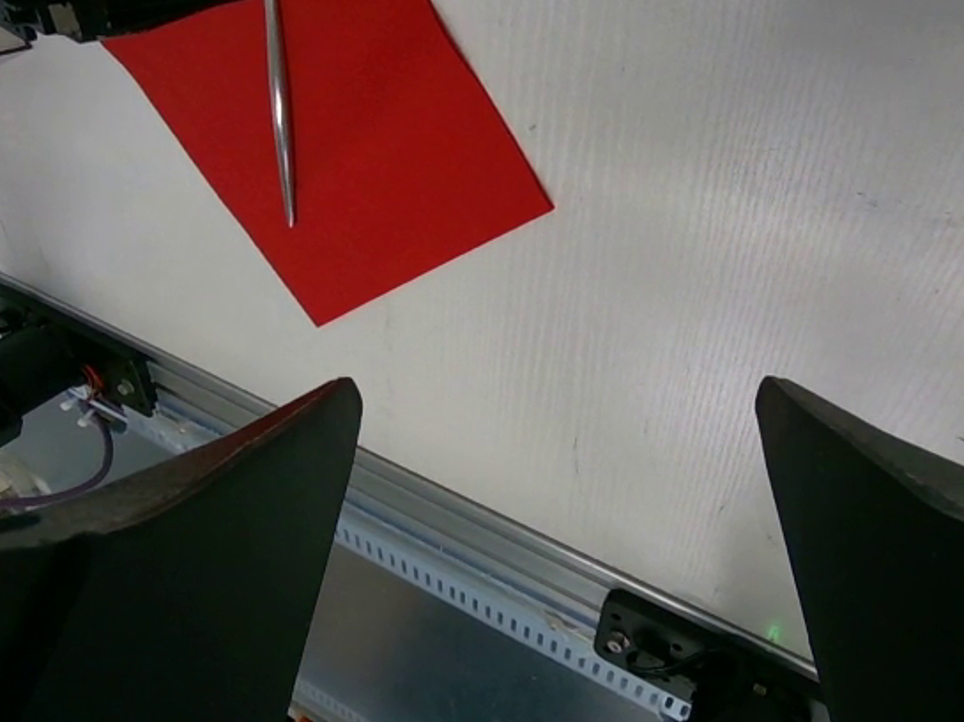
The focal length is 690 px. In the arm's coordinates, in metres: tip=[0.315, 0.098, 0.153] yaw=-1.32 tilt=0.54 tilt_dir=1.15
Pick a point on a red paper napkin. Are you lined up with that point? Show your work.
Red paper napkin: pixel (413, 170)
Spot straight below the gripper: (722, 177)
Offset right in the picture ≈ -0.145 m
Offset up in the picture ≈ -0.021 m
Picture right, in the arm's axes = (cos(yaw), sin(yaw)) = (cos(-1.32), sin(-1.32)) = (0.248, -0.969)
Picture up, in the arm's axes = (-sin(yaw), cos(yaw)) = (0.969, 0.248)
Move = offset right × picture right + offset up × picture up = -0.145 × (0.248, -0.969) + (-0.021) × (0.969, 0.248) = (-0.056, 0.135) m
Target = tip + move = (0.315, 0.098) + (-0.056, 0.135) = (0.259, 0.233) m
Distance to move = √((-0.056)² + 0.135²) = 0.146 m
Lined up (within 0.02 m)? 0.146 ≥ 0.02, so no
